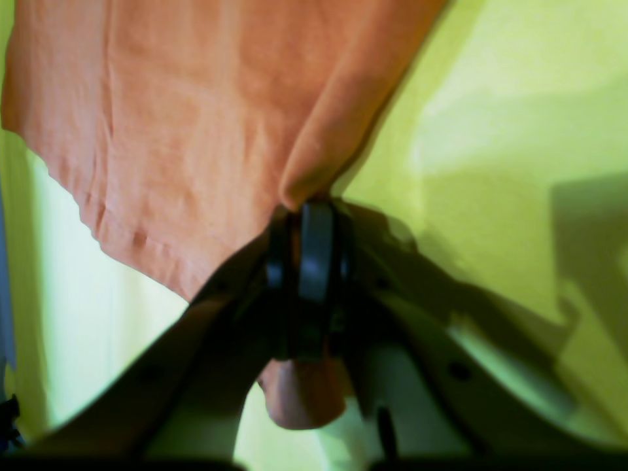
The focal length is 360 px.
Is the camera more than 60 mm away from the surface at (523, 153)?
Yep

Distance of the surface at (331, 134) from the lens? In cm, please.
It's roughly 10.9 cm from the lens.

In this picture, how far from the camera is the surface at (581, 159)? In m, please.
0.087 m.

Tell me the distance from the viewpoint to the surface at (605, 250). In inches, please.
I'd say 3.5 in.

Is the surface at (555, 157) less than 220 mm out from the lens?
Yep

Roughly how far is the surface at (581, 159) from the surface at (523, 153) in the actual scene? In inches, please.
The distance is about 0.5 in.

